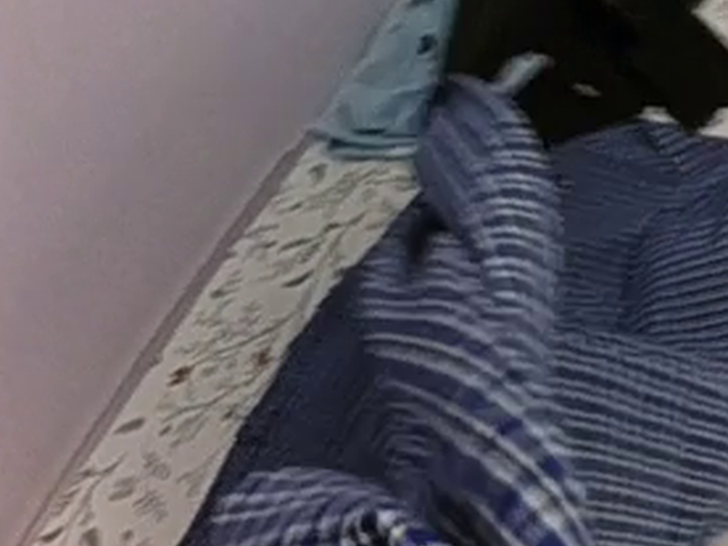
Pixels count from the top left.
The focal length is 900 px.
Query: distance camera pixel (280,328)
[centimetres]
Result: 68.7 centimetres
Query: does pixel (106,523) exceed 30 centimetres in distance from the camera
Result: yes
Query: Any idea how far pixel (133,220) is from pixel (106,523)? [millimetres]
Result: 239 millimetres
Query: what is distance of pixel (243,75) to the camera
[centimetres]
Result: 77.9 centimetres
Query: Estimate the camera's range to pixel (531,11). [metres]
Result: 0.244 metres
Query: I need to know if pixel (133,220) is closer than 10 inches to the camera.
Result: no
